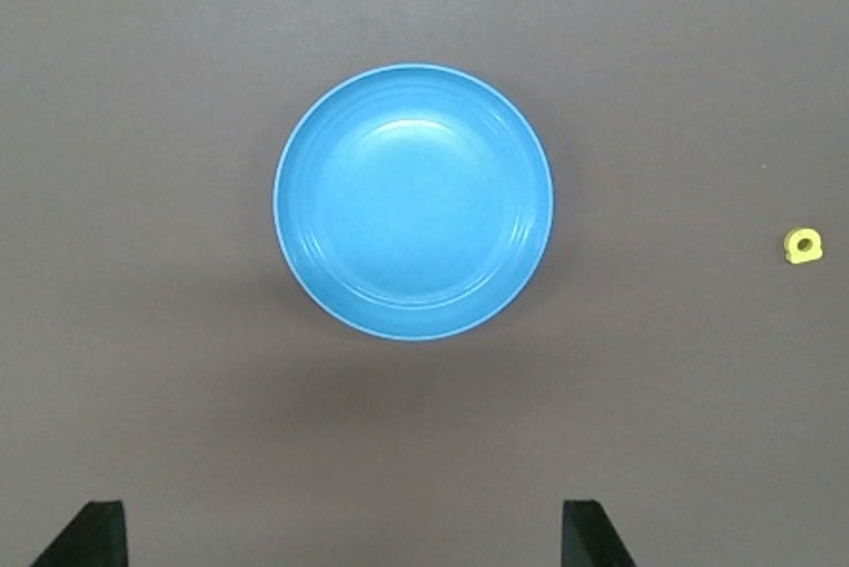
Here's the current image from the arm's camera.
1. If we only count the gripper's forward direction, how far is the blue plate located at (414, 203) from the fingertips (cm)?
38.3 centimetres
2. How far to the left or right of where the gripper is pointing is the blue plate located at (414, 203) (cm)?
right: 2.6 centimetres
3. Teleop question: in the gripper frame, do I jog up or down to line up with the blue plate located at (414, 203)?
up
